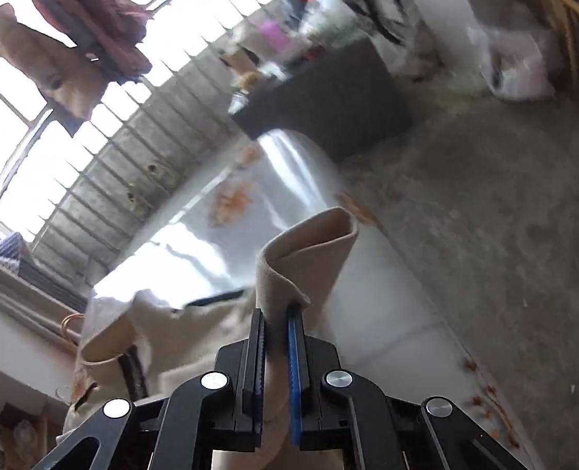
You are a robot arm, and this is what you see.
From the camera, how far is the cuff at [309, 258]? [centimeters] 12.8 centimeters.
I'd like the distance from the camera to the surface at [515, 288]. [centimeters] The depth is 56.3 centimeters.
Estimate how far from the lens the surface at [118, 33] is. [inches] 41.5 inches, roughly.
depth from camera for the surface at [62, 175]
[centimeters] I'd say 170.8 centimeters.
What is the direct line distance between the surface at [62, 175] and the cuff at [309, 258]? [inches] Somewhere around 87.6 inches.
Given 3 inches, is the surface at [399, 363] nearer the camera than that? No.
